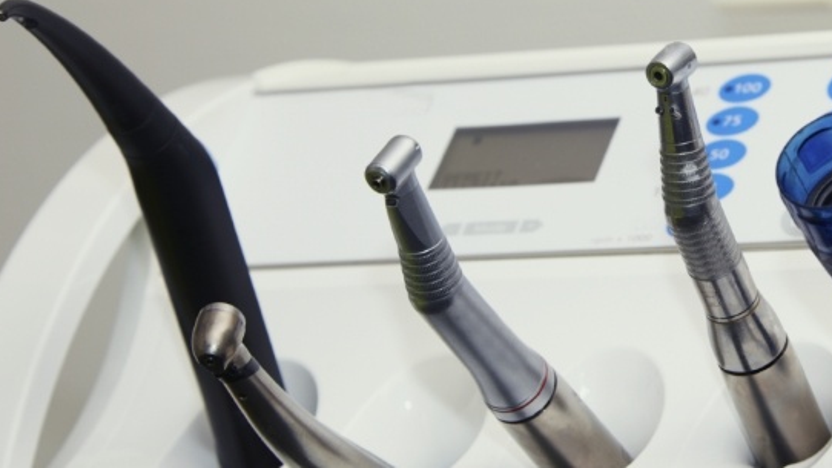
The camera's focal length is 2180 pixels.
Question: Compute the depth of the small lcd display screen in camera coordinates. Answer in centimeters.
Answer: 72.2 centimetres

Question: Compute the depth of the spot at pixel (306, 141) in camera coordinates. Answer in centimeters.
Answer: 76.2 centimetres

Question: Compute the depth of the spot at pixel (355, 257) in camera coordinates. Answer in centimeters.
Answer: 71.0 centimetres

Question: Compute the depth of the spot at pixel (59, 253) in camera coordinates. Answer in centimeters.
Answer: 70.3 centimetres

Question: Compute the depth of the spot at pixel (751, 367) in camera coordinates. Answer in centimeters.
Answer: 57.7 centimetres

